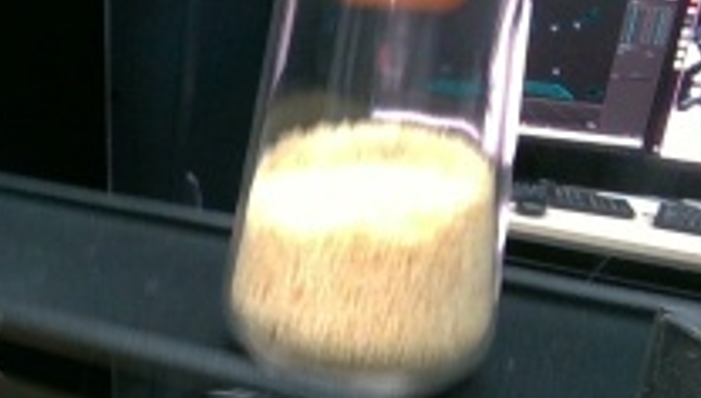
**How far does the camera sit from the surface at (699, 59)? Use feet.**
5.9 feet

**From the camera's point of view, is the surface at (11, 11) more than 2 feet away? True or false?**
true

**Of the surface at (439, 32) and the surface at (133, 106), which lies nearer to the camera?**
the surface at (439, 32)

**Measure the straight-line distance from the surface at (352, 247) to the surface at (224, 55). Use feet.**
5.9 feet

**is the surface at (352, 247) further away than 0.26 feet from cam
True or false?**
true

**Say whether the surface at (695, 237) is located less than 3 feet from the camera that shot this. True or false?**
false

